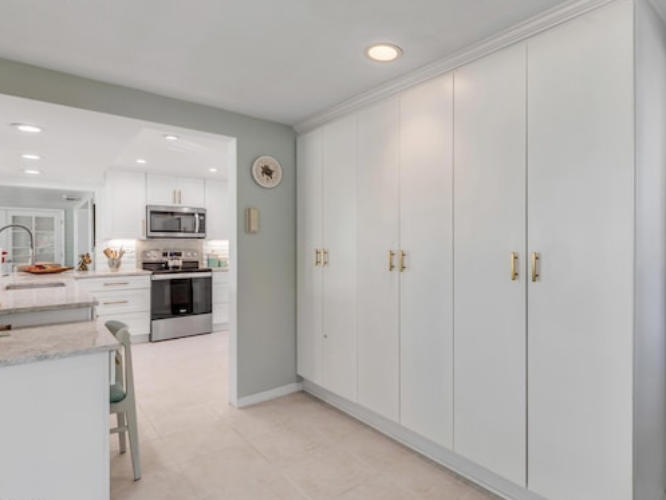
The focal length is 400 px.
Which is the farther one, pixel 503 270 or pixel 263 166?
pixel 263 166

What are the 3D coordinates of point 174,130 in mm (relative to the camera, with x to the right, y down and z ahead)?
(-1126, -862, 3011)

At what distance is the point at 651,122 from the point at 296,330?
113 inches

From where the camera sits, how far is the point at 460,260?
6.89 feet

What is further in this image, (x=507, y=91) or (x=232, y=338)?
(x=232, y=338)

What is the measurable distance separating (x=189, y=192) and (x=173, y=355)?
241 centimetres

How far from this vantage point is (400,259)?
2.49m

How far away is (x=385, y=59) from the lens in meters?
2.18

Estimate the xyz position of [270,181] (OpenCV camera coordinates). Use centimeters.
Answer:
(-51, -57, 339)

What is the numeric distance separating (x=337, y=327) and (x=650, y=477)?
201cm

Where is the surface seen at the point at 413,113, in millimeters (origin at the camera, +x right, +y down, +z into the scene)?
(494, -829, 2390)

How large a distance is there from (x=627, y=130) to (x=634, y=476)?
4.35 ft

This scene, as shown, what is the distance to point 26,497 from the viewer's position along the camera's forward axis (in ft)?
6.33

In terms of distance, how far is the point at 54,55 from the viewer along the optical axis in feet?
7.55

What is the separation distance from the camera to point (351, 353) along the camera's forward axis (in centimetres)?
292

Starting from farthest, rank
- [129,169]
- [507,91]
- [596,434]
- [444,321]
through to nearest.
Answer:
[129,169] > [444,321] > [507,91] > [596,434]

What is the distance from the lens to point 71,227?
953 cm

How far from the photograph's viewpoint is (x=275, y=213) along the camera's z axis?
344cm

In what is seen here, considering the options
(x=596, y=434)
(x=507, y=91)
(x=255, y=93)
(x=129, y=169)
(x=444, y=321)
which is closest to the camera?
(x=596, y=434)

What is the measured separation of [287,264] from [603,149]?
2.54 m

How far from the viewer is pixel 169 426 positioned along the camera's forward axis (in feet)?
9.81

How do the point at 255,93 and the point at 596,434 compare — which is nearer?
the point at 596,434

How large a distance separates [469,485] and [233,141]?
9.34 ft
